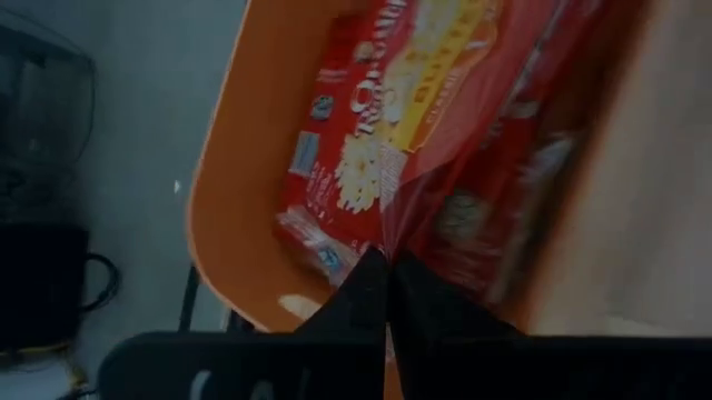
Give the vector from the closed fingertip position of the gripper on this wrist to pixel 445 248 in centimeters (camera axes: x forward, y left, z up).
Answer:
(7.8, -3.5, -0.4)

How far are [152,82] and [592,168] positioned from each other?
208.6 cm

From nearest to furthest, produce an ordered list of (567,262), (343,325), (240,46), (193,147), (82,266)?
(343,325) → (240,46) → (567,262) → (193,147) → (82,266)

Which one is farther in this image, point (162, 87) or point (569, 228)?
point (162, 87)

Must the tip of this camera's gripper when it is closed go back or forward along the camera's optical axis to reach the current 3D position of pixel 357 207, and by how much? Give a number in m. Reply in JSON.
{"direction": "forward", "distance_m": 0.094}

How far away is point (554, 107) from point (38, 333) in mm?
2424

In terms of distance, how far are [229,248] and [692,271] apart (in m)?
0.255

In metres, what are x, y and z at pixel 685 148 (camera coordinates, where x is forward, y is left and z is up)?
(0.196, -0.180, 0.030)

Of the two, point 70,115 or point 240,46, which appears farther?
point 70,115

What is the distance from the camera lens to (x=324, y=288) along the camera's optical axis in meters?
0.221

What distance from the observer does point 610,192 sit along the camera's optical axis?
209 millimetres

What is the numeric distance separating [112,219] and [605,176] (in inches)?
86.66

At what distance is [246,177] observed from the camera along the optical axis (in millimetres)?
221

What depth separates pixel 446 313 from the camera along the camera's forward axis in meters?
0.066

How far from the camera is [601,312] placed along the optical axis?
0.679 feet

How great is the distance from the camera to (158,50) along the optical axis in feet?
5.978

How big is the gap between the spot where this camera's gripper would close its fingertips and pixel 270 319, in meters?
0.099

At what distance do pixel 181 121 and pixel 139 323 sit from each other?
100.0 cm

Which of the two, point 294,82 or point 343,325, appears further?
point 294,82

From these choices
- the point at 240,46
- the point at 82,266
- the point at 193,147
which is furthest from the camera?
the point at 82,266

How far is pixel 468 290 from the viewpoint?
19.1cm

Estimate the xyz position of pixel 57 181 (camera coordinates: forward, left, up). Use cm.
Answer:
(205.8, 174.1, 12.5)

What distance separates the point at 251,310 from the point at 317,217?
0.222 feet

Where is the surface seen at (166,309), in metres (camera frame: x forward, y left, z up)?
(1.656, 0.891, -0.493)

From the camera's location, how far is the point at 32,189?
197.0 centimetres

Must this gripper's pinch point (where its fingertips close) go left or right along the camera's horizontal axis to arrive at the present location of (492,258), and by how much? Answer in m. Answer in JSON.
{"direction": "right", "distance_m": 0.061}

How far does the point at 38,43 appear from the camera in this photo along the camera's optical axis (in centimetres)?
195.3
